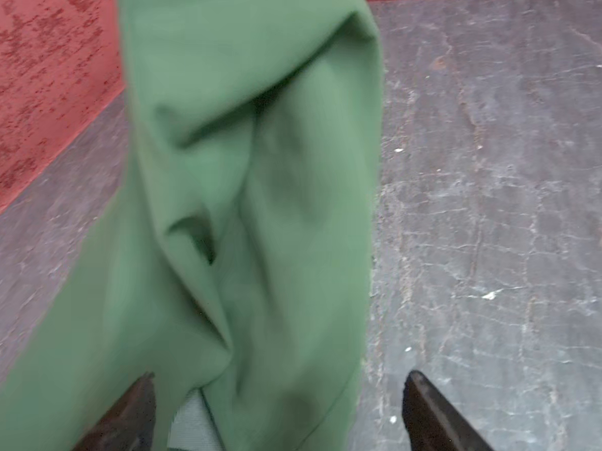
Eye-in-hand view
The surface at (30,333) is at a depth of 29.5 centimetres.
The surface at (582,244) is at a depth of 24.1 centimetres.
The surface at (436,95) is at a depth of 35.0 centimetres.
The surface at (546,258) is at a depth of 24.1 centimetres.
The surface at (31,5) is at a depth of 39.7 centimetres.
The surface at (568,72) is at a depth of 32.8 centimetres.
